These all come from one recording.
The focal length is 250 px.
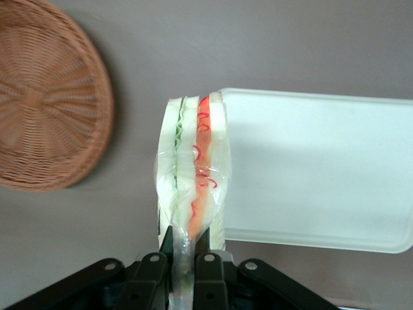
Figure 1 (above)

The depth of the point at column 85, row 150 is 16.0 in.
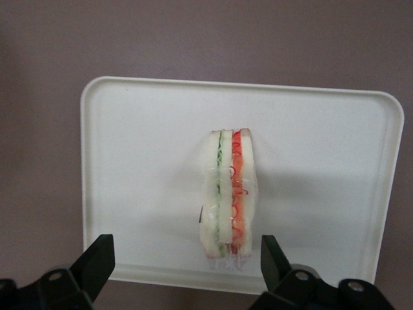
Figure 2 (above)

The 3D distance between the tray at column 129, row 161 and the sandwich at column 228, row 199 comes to 5.7 in.
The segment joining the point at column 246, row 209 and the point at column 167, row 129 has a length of 5.4 in.
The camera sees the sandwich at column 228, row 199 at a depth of 9.3 in.
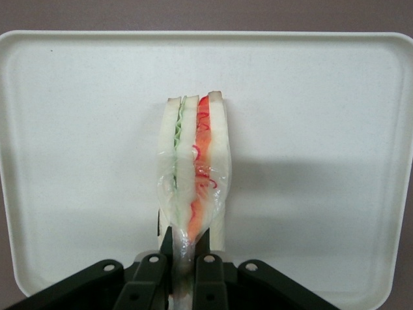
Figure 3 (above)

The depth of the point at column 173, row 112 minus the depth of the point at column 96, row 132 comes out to -2.5 in.
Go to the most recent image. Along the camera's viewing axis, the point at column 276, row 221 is 9.7 in out.
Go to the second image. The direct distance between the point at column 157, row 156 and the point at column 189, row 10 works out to 6.8 in.
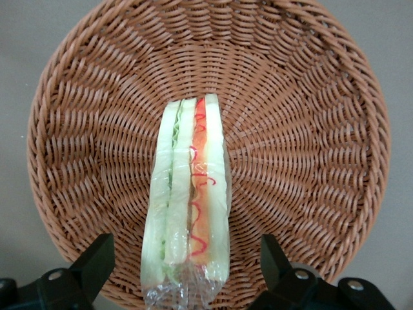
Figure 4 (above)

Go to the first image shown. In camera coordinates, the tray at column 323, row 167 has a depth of 16.6 in.
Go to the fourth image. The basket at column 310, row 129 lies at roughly 9.2 in from the camera.
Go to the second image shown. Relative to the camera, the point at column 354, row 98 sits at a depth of 11.2 in.
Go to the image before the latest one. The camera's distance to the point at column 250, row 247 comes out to 9.9 in.
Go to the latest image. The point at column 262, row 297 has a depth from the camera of 3.3 in.
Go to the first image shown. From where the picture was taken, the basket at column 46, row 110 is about 16.2 in away.
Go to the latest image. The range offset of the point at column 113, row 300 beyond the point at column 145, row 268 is 2.9 in.
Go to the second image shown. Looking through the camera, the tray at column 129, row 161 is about 12.4 in away.
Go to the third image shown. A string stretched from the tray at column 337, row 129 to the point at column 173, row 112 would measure 6.0 in.
